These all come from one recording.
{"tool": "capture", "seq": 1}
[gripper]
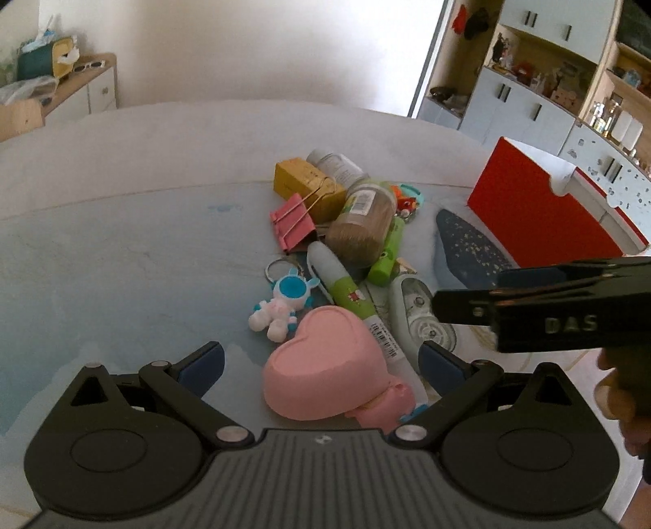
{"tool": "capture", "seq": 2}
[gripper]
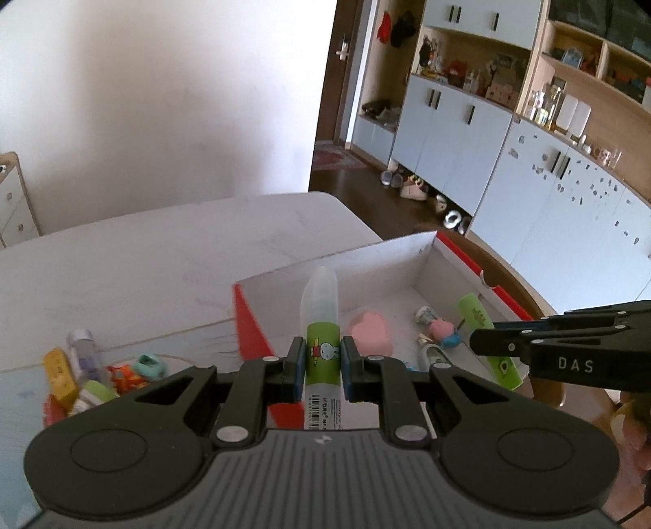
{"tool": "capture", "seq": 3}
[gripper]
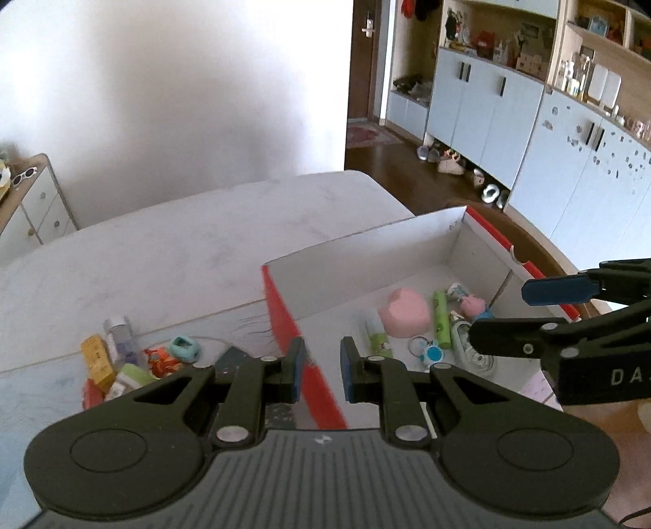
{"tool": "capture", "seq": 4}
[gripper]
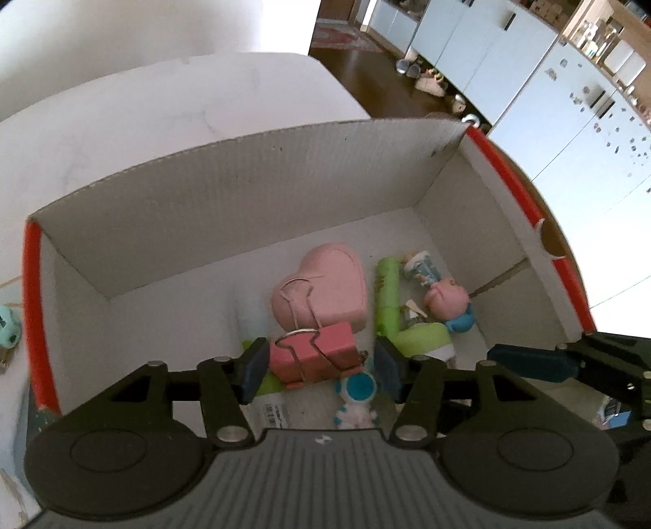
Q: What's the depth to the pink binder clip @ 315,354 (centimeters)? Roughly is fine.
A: about 14 centimeters
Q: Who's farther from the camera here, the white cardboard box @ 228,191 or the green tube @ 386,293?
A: the green tube
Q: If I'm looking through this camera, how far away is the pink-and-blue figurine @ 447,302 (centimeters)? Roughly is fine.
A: about 19 centimeters
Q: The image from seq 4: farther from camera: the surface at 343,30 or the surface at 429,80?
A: the surface at 343,30
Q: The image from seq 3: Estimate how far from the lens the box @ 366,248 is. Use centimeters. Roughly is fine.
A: about 32 centimeters
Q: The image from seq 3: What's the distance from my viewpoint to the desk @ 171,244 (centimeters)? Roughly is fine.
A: about 43 centimeters
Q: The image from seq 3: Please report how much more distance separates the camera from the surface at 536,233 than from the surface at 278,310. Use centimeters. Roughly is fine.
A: about 130 centimeters
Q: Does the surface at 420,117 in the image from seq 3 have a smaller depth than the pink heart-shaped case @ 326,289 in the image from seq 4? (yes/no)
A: no
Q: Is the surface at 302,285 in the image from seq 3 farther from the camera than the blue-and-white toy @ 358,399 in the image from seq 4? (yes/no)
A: yes
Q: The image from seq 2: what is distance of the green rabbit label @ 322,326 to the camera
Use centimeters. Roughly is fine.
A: about 15 centimeters
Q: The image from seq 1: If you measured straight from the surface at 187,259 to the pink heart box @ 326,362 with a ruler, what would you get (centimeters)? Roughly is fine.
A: about 14 centimeters
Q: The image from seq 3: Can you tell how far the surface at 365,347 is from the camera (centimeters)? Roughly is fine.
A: about 32 centimeters
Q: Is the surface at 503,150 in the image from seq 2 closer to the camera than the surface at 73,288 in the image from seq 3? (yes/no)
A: no
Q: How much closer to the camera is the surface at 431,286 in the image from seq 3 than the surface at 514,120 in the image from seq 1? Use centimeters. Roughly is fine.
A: 130 centimeters
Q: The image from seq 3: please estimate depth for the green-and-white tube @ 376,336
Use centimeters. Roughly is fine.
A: about 31 centimeters
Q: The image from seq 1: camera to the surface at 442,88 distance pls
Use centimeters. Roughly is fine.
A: about 242 centimeters
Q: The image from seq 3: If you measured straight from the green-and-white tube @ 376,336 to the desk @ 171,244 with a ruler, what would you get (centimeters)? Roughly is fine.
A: about 34 centimeters
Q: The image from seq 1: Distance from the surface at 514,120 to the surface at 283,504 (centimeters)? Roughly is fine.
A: about 244 centimeters
